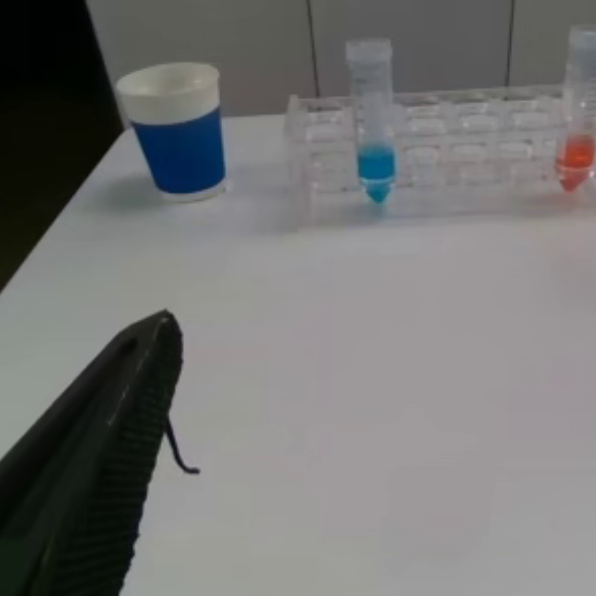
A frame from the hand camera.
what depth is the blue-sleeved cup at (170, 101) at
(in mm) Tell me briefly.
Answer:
The blue-sleeved cup at (170, 101) has a depth from the camera of 477mm.
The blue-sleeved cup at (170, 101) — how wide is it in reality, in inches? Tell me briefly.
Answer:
Width-wise, the blue-sleeved cup at (170, 101) comes in at 2.5in.
